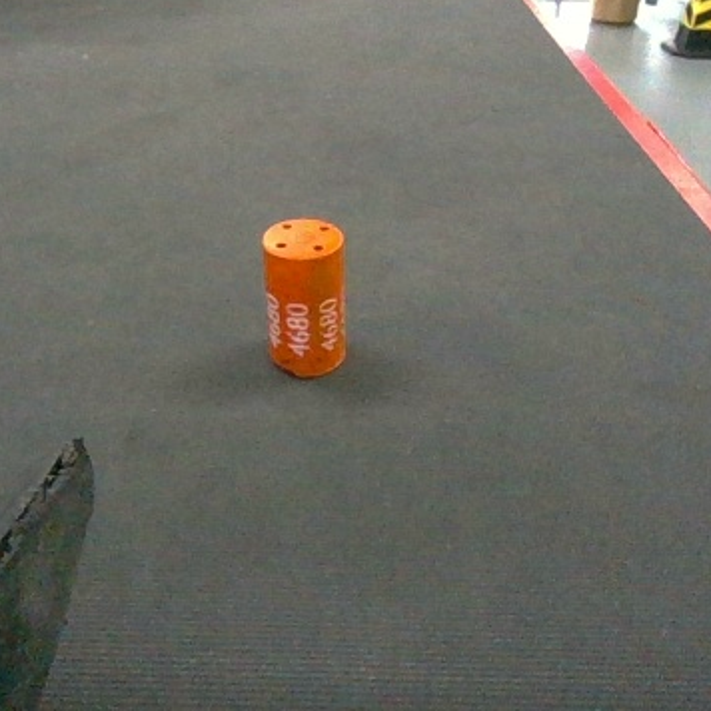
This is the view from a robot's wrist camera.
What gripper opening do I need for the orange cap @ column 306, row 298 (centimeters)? 4.2
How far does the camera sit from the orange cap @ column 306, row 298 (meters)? 0.425
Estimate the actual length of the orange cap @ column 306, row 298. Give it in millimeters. 89
